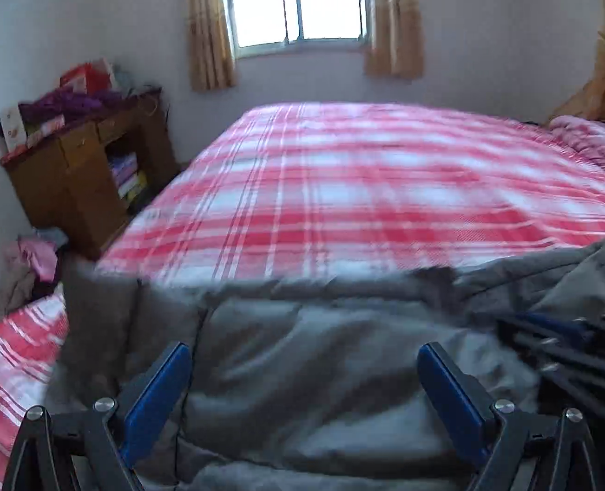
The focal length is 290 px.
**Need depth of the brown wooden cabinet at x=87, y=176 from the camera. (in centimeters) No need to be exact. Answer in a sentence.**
From where the picture was taken, the brown wooden cabinet at x=87, y=176 is about 115 cm away.

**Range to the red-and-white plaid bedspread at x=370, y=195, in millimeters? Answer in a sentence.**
The z-distance from the camera to the red-and-white plaid bedspread at x=370, y=195 is 429 mm.

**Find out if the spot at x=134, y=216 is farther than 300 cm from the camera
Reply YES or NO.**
NO.

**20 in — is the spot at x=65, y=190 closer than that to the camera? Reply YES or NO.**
NO.

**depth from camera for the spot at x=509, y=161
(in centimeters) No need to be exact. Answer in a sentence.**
The camera is separated from the spot at x=509, y=161 by 58 cm.

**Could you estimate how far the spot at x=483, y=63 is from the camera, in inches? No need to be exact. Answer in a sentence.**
The distance between the lens and the spot at x=483, y=63 is 58 in.

